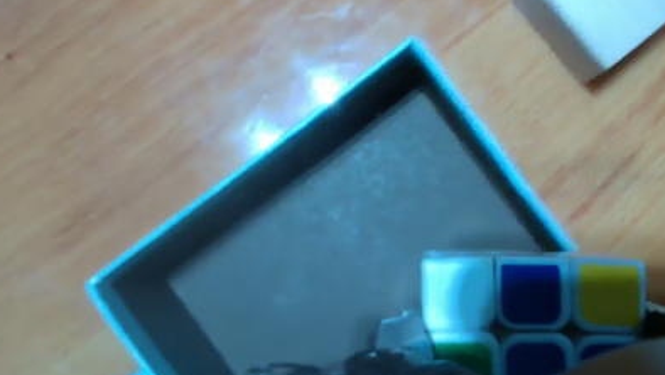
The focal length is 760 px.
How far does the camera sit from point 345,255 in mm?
341

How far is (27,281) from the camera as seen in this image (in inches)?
14.04

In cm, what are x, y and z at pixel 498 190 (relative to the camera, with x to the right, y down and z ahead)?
(7.4, 0.1, 33.5)

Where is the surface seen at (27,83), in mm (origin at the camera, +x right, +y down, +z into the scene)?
(-137, -47, 357)

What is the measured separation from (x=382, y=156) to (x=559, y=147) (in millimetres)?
79

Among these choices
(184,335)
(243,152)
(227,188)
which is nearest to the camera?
(227,188)

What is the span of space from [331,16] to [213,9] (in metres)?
0.054

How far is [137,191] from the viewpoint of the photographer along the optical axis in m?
0.352

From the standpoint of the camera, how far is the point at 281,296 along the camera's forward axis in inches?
13.52

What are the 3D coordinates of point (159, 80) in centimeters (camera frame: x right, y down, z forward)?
(-7.8, -4.9, 35.1)

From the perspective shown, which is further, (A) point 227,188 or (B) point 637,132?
(B) point 637,132

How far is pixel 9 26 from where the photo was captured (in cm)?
35.8

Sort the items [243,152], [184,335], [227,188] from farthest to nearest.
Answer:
[243,152] → [184,335] → [227,188]

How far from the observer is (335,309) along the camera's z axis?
1.119ft

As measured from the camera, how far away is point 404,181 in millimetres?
339

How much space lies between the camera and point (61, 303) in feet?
1.165

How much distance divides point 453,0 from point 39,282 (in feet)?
0.735

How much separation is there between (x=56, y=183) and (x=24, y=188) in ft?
0.048

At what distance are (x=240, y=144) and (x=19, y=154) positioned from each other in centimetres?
9.9

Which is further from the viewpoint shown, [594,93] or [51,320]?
[51,320]

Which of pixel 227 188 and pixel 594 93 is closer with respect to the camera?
pixel 227 188

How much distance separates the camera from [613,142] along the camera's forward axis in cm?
33.1

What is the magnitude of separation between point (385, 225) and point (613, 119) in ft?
0.368
